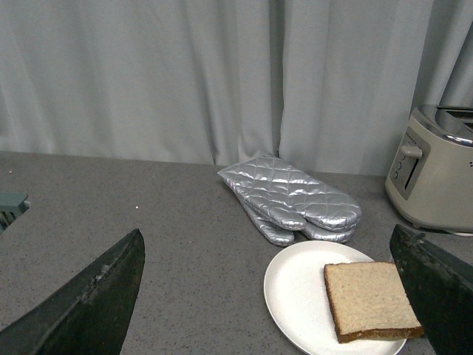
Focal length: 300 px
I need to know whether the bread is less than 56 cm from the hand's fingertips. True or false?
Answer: True
